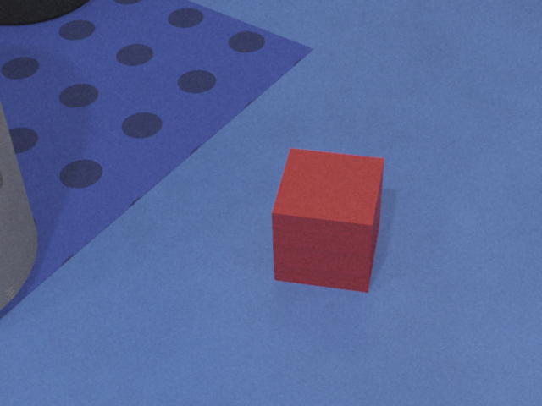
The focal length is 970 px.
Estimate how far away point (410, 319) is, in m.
0.308
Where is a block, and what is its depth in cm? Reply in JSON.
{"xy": [327, 219], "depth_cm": 29.7}
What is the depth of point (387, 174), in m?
0.358
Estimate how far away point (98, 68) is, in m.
0.410
